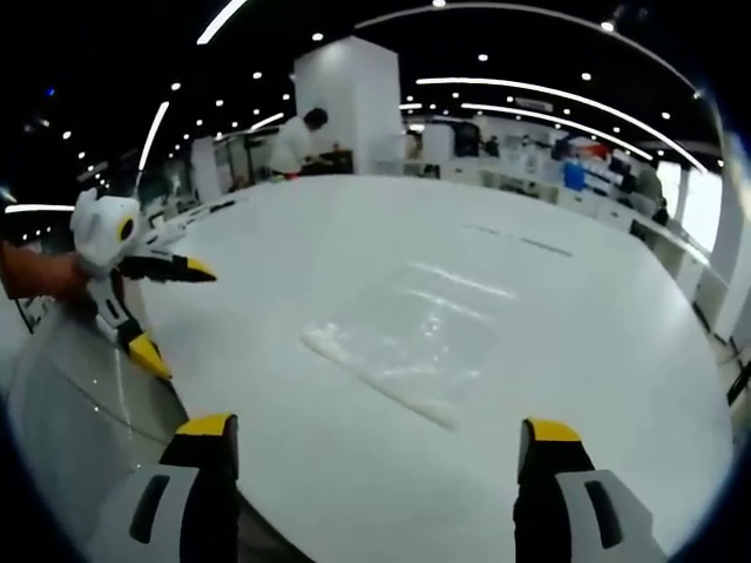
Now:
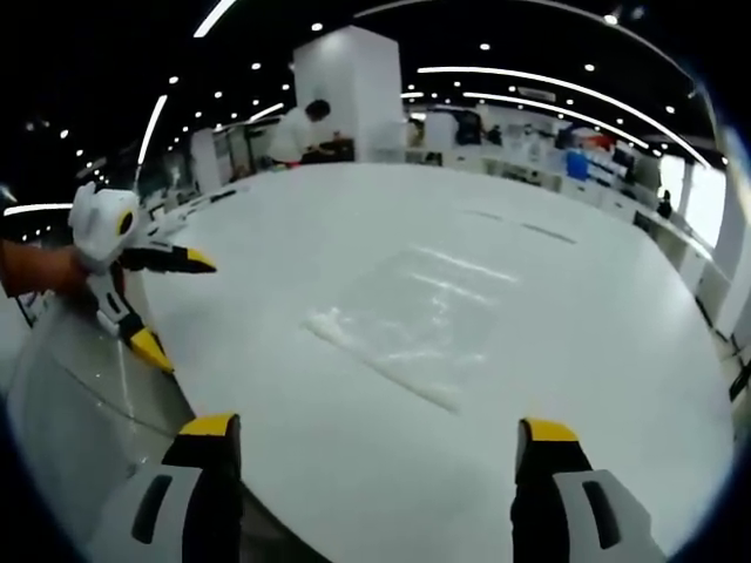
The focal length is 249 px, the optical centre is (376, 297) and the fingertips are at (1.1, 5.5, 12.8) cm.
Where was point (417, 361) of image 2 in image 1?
[412, 377]
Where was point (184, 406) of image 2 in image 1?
[181, 414]
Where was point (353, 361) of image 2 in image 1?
[349, 376]
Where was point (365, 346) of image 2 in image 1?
[361, 362]
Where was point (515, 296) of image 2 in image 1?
[512, 311]
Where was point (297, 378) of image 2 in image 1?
[294, 390]
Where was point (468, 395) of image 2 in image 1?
[464, 411]
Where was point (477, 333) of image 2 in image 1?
[472, 349]
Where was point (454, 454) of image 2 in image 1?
[450, 468]
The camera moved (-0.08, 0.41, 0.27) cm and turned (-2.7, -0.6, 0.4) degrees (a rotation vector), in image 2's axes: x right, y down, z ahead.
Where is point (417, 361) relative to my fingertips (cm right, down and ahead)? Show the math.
In image 1: (412, 377)
Lens distortion: small
With the camera's turn undone = (412, 377) rotated by (2.7, 0.6, -0.4) degrees = (415, 364)
Disparity in y = 364 - 361 = 3 px, too small to triangulate
Depth by eye ~ 20.2 cm
Right of the camera = (x - centre x) * depth / focal length = (417 - 376) * 20.2 / 249 = 3.3 cm
Down from the camera = (y - centre y) * depth / focal length = (361 - 297) * 20.2 / 249 = 5.2 cm
Offset = (right, down, depth) - fingertips = (3.3, 5.2, 20.2) - (1.1, 5.5, 12.8) = (2.2, -0.3, 7.4) cm
Between the fingers? no
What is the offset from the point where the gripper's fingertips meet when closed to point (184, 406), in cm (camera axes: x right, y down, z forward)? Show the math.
In image 1: (181, 414)
Lens distortion: too large to triangulate
Depth by eye ~ 16.1 cm
Right of the camera ~ -17.5 cm
Down from the camera ~ 9.9 cm
Offset = (right, down, depth) - fingertips = (-17.5, 9.9, 16.1) - (1.1, 5.5, 12.8) = (-18.6, 4.4, 3.3) cm
Between the fingers? no
